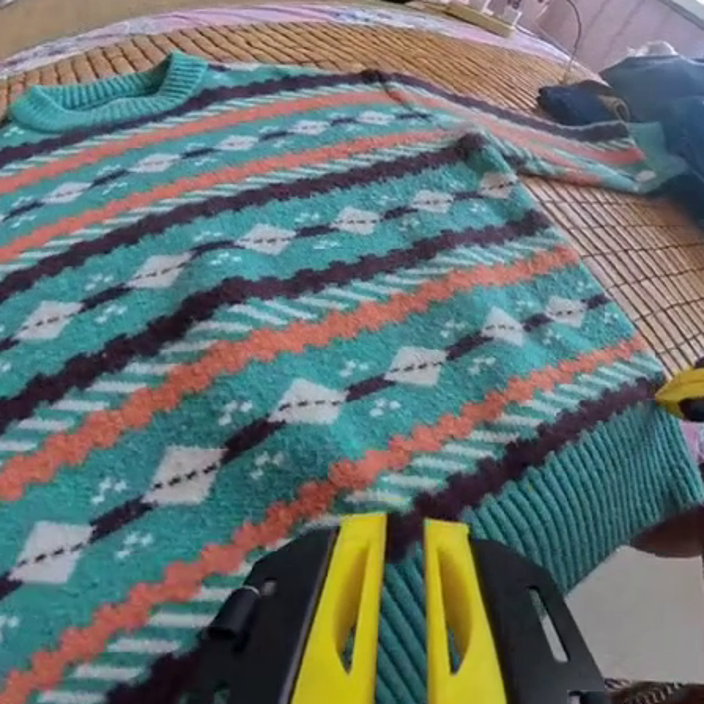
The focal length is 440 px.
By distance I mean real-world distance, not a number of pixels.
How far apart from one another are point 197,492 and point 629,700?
45.4cm

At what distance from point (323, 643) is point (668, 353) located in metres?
0.403

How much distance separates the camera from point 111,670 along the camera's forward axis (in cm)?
13.2

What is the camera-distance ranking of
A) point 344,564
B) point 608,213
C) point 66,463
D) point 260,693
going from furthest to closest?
point 608,213 > point 66,463 > point 344,564 > point 260,693

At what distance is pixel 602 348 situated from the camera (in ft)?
0.978

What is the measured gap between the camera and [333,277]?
0.918 feet

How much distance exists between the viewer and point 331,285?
27.5 cm

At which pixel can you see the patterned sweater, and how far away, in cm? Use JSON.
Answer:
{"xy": [181, 375], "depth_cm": 21.7}

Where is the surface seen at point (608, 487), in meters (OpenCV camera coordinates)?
(0.157, 0.074, 0.233)

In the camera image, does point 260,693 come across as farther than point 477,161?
No

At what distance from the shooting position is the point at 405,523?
0.607 feet

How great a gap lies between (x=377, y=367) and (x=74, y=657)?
0.201m

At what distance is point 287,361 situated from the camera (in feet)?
0.755

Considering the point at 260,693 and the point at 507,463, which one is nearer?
the point at 260,693

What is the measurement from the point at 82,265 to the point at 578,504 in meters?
0.328

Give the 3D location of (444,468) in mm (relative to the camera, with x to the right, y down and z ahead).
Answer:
(45, 56, 209)

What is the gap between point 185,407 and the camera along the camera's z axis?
0.207 meters

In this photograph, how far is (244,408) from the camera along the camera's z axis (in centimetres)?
20.7
